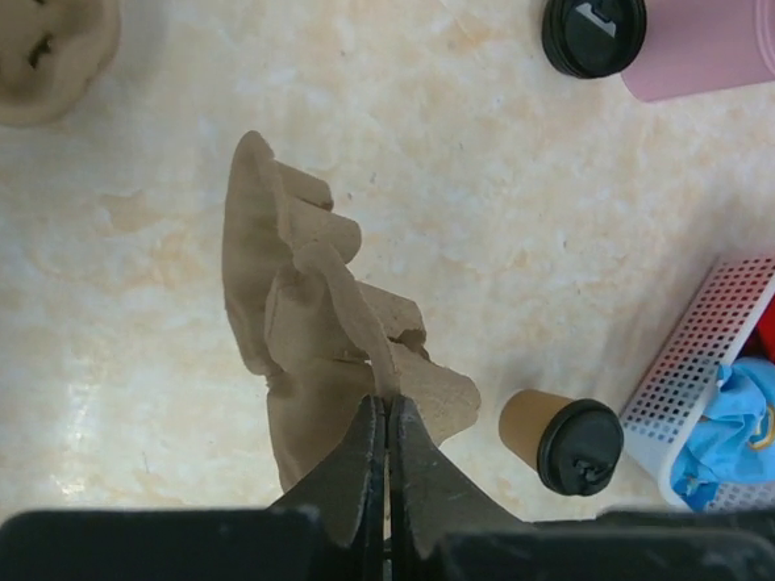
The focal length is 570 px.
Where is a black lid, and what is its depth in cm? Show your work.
Pixel: (595, 29)
Edge pixels: (542, 39), (642, 39)
Size in pixels = 642 - 542 = 100 px
Real size ~ 9.5 cm
Depth = focal length * real size / size in pixels = 570 * 9.5 / 100 = 54.1 cm
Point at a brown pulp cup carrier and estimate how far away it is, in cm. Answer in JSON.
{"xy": [13, 55], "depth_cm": 32.4}
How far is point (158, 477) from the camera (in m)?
0.444
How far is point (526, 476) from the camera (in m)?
0.623
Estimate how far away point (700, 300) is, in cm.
65.0
